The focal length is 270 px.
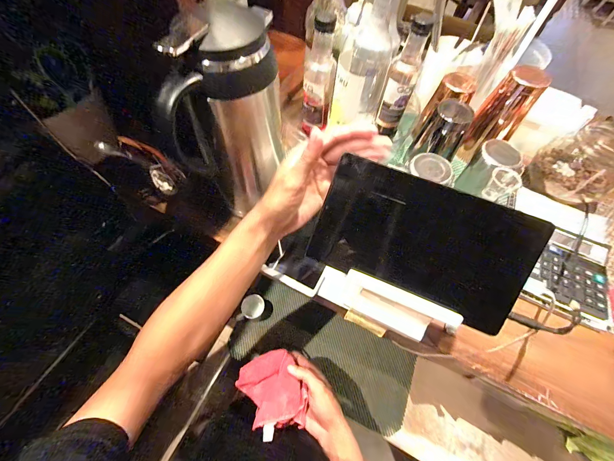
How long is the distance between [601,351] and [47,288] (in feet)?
2.820

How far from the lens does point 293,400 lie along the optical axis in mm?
430

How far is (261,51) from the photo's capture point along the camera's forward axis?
28.4 cm

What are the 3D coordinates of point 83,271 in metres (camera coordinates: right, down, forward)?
(-0.403, 0.075, 0.489)

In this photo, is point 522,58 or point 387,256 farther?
point 522,58

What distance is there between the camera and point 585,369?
0.408 metres

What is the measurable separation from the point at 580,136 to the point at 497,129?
128 mm

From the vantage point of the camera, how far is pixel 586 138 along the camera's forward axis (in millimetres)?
466

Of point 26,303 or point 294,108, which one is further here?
point 294,108

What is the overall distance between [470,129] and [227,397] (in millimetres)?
790

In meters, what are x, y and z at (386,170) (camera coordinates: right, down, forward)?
(0.117, -0.089, 0.401)

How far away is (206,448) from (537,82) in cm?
94.3

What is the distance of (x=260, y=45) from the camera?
0.281 m

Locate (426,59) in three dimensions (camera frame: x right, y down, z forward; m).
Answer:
(0.255, -0.367, 0.582)

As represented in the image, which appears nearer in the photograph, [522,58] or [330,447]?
[330,447]

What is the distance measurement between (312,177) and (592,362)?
19.76 inches

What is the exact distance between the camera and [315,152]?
260 mm

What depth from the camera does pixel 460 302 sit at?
0.311 metres

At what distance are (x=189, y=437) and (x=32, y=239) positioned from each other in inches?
19.47

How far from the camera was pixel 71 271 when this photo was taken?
18.50 inches

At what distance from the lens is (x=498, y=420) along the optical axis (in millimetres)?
603

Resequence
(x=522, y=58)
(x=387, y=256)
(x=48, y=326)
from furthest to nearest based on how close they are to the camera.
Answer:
1. (x=522, y=58)
2. (x=48, y=326)
3. (x=387, y=256)

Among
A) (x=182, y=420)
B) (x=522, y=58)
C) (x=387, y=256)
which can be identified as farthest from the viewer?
(x=182, y=420)
